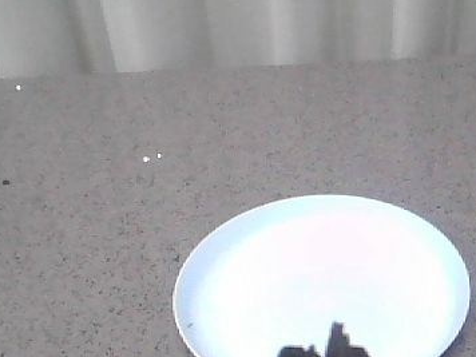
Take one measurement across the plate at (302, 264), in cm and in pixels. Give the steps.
Physical size ≈ 18.4 cm
Edges: (172, 297), (468, 288)
Size in the image = sqrt((468 - 172)^2 + (297 - 288)^2) = 296 px
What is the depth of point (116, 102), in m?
0.66
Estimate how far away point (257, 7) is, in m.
0.68
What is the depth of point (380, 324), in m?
0.41
